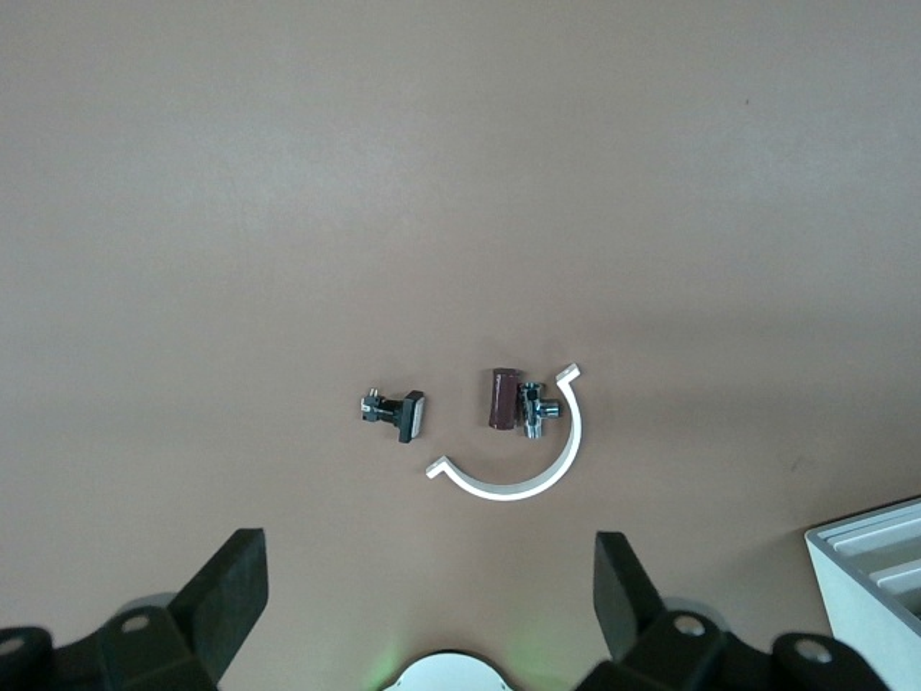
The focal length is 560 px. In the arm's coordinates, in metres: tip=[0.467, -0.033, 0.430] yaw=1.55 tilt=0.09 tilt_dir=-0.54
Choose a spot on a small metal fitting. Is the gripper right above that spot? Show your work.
Small metal fitting: at (405, 413)
Going straight down, the gripper lands at: (474, 342)
Gap right in the image ≈ -0.072 m
Gap up in the image ≈ -0.071 m
Image right, in the arm's axes = (cos(yaw), sin(yaw)) = (cos(1.55), sin(1.55)) = (0.021, 1.000)
Image up, in the arm's axes = (-sin(yaw), cos(yaw)) = (-1.000, 0.021)
Move = gap right × image right + gap up × image up = -0.072 × (0.021, 1.000) + (-0.071) × (-1.000, 0.021) = (0.069, -0.073) m
Target = tip + move = (0.467, -0.033) + (0.069, -0.073) = (0.536, -0.106) m
Length of the move = √(0.069² + (-0.073)²) = 0.100 m
Lined up (within 0.02 m)? 0.100 ≥ 0.02, so no
